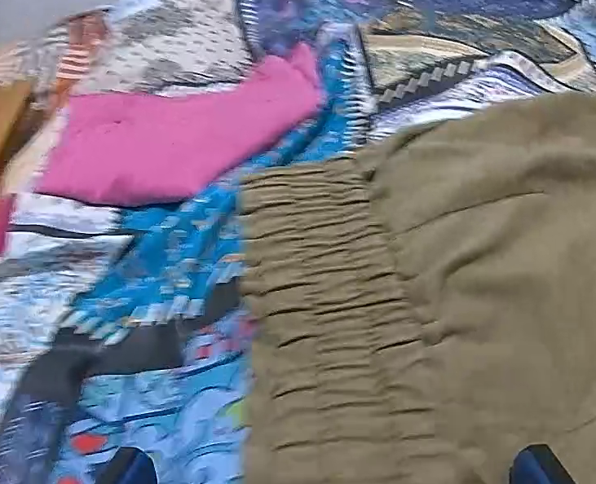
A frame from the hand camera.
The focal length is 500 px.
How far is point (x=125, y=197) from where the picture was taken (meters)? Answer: 0.376 m from the camera.
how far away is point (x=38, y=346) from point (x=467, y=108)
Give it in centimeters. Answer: About 28.8 cm, straight-line.
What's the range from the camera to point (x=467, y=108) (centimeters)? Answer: Roughly 28.0 cm from the viewpoint.
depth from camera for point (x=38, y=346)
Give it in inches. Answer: It's roughly 10.3 in from the lens.
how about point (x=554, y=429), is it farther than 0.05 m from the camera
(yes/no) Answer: Yes
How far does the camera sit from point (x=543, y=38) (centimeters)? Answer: Approximately 41.7 cm.
